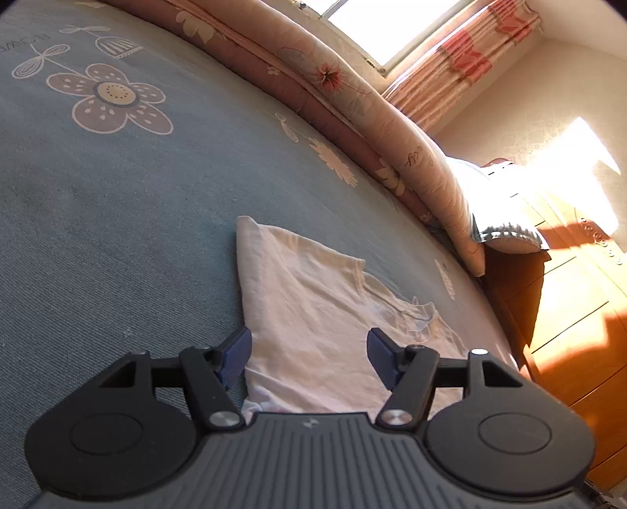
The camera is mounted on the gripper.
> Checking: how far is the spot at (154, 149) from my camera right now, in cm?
Its depth is about 23.3 cm.
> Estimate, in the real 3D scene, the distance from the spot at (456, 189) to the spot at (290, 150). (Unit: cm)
It comes to 66.6 cm.
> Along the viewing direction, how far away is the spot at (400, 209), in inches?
The camera is 32.0 in from the spot at (400, 209).
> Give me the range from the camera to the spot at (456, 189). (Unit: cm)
The spot at (456, 189) sits about 87.4 cm away.
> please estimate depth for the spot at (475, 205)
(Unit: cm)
Looks like 98.6 cm.
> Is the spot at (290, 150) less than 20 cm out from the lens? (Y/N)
N
